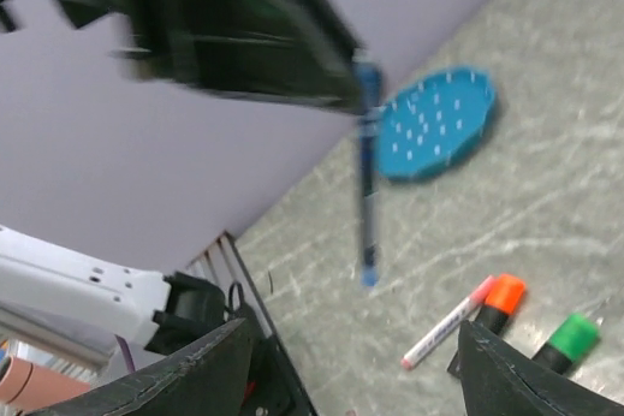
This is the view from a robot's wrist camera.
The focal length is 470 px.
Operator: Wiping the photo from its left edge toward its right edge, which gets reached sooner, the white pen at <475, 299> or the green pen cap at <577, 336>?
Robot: the white pen
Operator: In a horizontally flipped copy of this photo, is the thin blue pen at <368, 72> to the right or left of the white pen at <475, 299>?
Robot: right
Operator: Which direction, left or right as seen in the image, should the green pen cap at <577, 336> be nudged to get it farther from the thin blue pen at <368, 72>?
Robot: right
